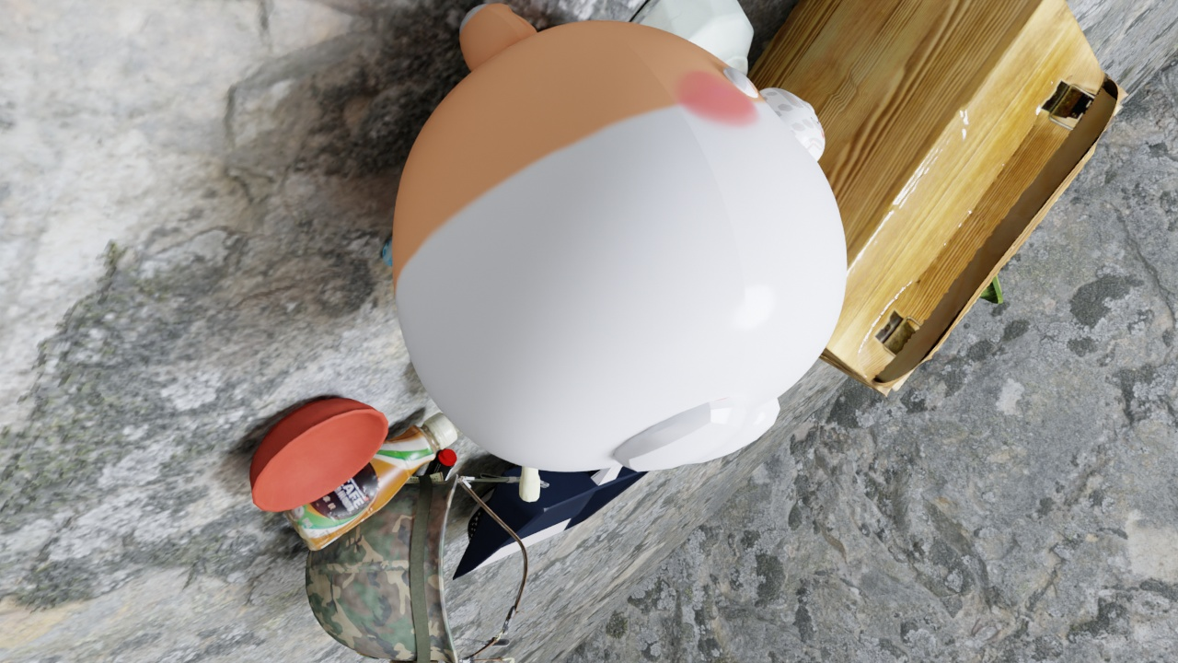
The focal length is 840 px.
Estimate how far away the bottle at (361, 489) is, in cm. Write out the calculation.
Opposite edges: (299, 535), (452, 424)
Real size ≈ 17.5 cm
Size in pixels = √((452 − 299)² + (535 − 424)²) = 189 px
Depth = focal length × real size / size in pixels = 840 × 17.5 / 189 = 77.8 cm
